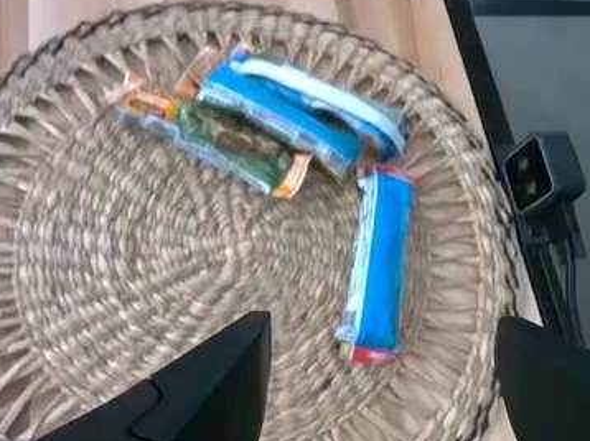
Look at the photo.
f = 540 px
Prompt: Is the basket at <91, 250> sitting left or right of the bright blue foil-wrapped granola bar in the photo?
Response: left

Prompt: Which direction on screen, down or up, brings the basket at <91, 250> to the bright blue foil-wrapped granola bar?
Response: down

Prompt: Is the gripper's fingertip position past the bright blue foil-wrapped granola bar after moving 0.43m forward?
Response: yes

